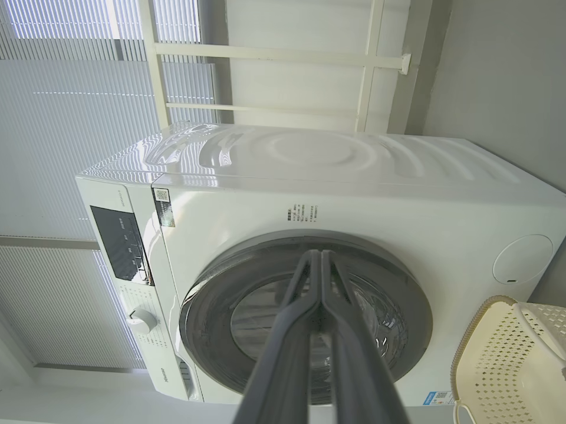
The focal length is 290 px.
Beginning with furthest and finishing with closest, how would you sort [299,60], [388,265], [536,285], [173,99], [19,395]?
[19,395]
[173,99]
[299,60]
[536,285]
[388,265]

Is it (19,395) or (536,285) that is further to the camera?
(19,395)

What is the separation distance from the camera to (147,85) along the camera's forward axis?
1.21 metres

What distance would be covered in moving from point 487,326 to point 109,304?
191.8cm

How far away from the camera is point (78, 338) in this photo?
1.94 metres

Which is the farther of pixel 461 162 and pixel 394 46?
pixel 394 46

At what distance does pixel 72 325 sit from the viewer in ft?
6.18

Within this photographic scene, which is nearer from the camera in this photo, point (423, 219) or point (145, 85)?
point (423, 219)

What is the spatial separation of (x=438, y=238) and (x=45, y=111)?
160.6 cm

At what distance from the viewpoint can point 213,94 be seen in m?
1.17

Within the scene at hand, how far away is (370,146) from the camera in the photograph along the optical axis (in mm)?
593

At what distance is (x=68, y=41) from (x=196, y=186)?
1217mm

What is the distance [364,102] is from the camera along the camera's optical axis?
1057 millimetres

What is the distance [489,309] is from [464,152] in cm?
31.8

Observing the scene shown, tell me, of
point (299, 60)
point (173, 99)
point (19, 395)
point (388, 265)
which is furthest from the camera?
point (19, 395)

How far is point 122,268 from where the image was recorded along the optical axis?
1.693 ft

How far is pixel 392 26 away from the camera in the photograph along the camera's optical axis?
39.70 inches

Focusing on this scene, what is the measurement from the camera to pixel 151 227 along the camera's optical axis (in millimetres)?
460

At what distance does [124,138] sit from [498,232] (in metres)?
1.41

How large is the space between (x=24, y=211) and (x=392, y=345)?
6.006 feet

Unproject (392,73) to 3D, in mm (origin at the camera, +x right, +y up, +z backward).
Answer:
(417, 531, -1059)

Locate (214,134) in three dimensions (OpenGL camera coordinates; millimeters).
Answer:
(-145, 165, -632)

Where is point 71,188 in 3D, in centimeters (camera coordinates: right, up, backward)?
(-100.4, 11.4, -144.8)
